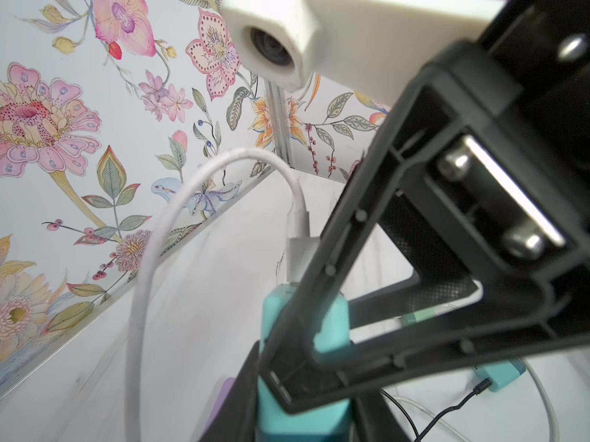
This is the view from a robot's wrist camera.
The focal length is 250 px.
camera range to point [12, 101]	33.4 cm
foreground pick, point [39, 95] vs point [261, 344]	point [261, 344]
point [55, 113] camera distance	37.0 cm
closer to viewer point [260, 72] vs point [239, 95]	point [260, 72]
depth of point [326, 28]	8.0 cm
